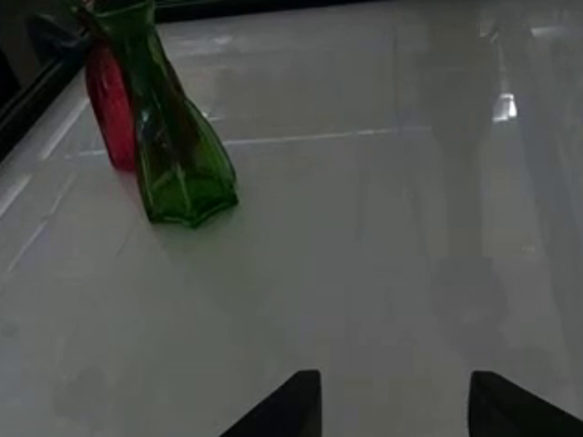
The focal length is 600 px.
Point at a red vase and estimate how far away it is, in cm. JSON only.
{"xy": [105, 79], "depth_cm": 37.4}
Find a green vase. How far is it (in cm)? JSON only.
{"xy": [186, 177], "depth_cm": 35.1}
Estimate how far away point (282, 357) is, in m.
0.291
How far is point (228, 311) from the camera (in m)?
0.317
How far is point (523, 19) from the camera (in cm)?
52.6
